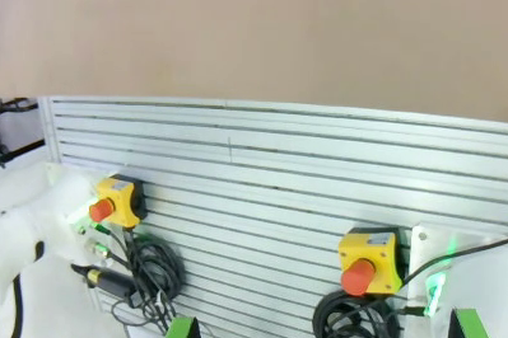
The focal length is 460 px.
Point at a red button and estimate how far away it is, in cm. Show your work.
Position in the image: (357, 278)
Opposite edges: (345, 290), (372, 264)
Size in the image = √((372 - 345)² + (290 - 264)²) = 37 px
Physical size ≈ 4.7 cm
Depth = focal length × physical size / size in the image = 460 × 4.7 / 37 = 58.4 cm
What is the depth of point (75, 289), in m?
1.089
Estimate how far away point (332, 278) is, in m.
0.719
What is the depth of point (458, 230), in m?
0.589
